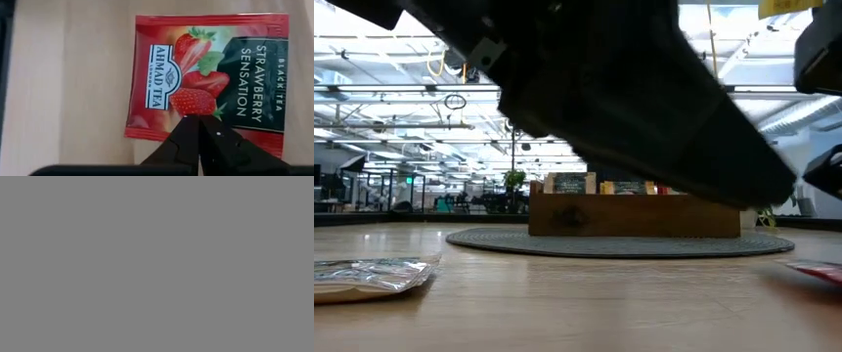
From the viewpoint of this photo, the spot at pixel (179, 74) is 10.2 centimeters away.
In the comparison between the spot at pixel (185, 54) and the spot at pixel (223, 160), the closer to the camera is the spot at pixel (223, 160).
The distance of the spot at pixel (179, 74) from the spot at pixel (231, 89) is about 2.4 centimeters.
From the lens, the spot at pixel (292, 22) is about 9.3 centimeters away.
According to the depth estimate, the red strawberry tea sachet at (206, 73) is 9.8 centimeters from the camera.
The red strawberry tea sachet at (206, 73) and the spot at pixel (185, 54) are 1.3 centimeters apart.
